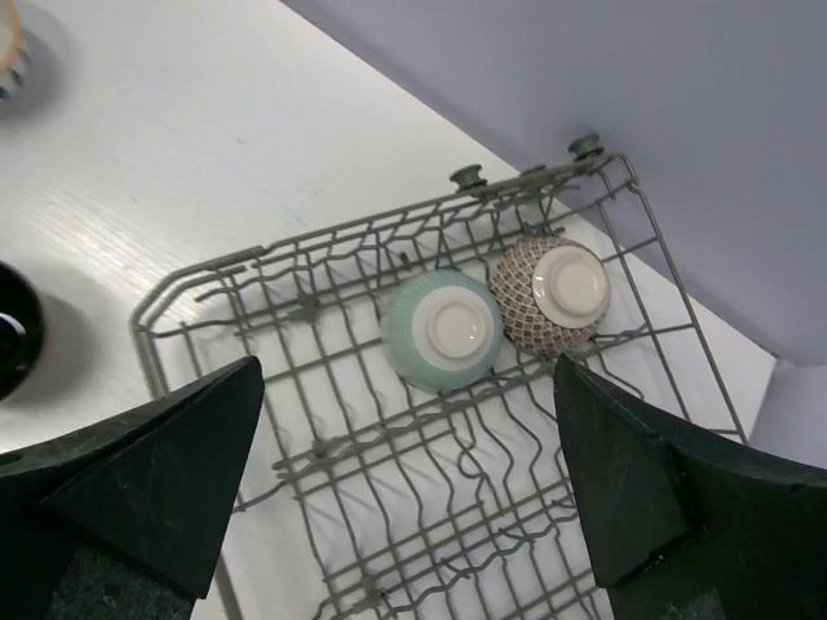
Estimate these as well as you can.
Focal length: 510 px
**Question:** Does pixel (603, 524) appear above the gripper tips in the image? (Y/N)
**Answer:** N

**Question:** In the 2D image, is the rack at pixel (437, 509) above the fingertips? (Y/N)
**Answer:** N

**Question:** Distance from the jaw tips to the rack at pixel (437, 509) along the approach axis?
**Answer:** 0.069 m

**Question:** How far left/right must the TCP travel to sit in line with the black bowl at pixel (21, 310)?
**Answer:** Left 0.293 m

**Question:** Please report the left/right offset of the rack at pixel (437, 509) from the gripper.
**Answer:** Right 0.017 m

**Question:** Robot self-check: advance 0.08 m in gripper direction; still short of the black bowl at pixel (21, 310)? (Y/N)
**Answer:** Y

